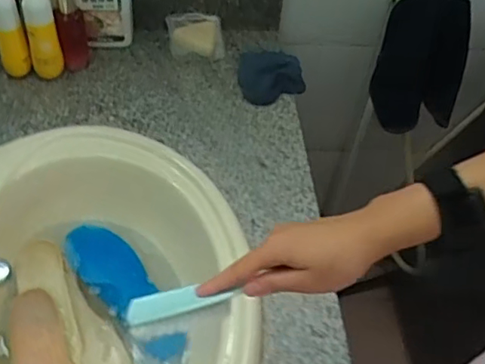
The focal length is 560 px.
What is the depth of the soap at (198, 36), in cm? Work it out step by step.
Edges: (168, 36), (222, 36)
Real span ≈ 9.5 cm
Span in the image = 222 - 168 = 54 px
Distance = focal length × real span / span in the image = 560 × 9.5 / 54 = 98.5 cm
